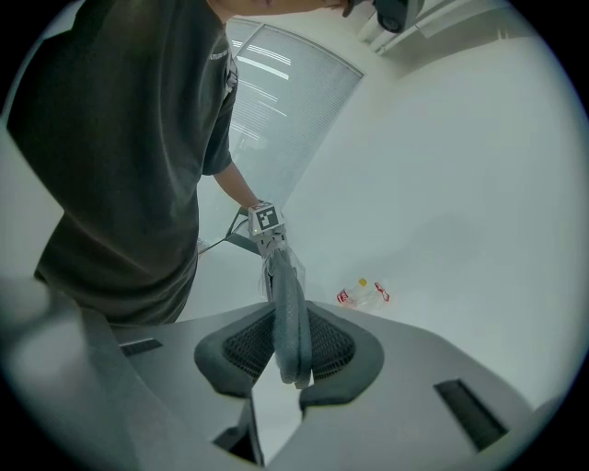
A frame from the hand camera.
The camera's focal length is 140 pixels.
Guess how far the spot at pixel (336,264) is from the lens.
663 millimetres
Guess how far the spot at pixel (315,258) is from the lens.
831 millimetres
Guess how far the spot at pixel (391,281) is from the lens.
377 millimetres
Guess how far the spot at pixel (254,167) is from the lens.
1203 millimetres
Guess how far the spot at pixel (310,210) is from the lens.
1065 millimetres
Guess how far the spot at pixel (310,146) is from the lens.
1133 millimetres
